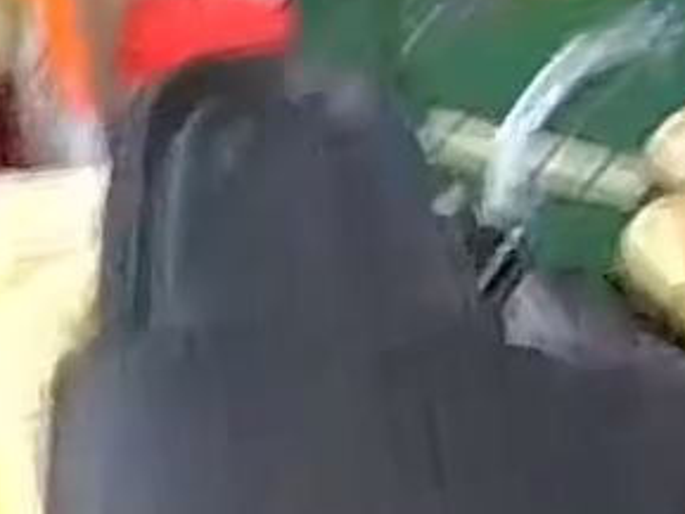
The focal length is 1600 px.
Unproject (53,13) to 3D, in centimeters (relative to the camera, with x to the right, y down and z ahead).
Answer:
(-13.2, -11.2, 72.5)

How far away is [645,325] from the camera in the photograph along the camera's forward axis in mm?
818

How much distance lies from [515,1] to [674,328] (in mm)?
446

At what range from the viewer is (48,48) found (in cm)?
73.6

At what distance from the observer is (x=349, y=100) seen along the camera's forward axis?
444 mm

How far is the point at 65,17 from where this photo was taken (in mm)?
727

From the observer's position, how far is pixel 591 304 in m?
0.87

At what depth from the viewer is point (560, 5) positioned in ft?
3.84

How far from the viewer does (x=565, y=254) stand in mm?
877

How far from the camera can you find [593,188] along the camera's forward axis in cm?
95.1

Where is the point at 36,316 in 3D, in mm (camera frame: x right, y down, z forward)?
(-89, 17, 462)

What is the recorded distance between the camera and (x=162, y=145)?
42.5 centimetres

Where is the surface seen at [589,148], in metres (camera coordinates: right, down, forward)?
(0.147, -0.065, 0.963)
